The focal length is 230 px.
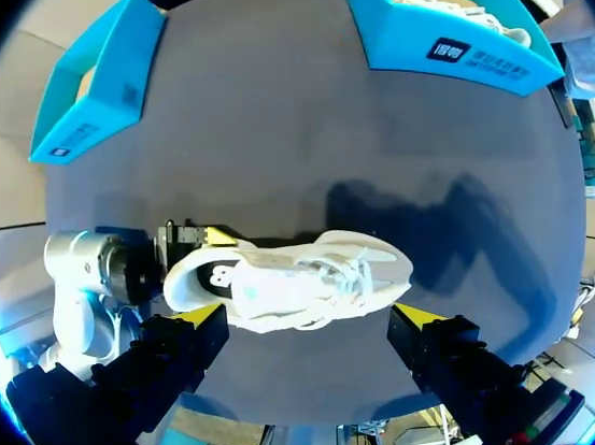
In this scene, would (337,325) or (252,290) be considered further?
(337,325)

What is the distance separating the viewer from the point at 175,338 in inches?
2.54

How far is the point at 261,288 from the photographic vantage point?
208 mm

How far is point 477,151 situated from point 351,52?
0.252 meters

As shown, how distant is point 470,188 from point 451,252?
0.336 ft

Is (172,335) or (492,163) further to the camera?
(492,163)

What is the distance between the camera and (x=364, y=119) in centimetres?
27.9

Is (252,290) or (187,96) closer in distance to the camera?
(252,290)

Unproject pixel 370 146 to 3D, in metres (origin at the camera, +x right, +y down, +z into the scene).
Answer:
(0.097, -0.102, 0.281)

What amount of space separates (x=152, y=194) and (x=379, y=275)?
36.1 centimetres

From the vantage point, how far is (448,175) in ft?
0.886

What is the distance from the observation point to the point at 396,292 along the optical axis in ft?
0.760

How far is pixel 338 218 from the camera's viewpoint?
0.293m

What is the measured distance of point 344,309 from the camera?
0.213 metres

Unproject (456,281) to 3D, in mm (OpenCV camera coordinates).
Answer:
(245, 91, 278)

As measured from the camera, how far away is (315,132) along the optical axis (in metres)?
0.288

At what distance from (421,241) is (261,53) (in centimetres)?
37.8
